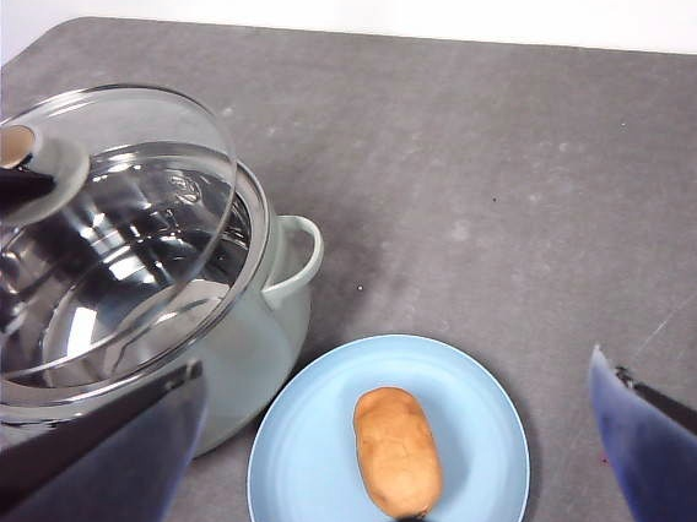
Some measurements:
If x increases rightward in the image, is the image x of the lid minus the image x of the potato positive or negative?
negative
Suppose the lid is slid to the left in the camera's view while the gripper stays still. Relative to the gripper, is the lid moving toward it or away from it?
away from it
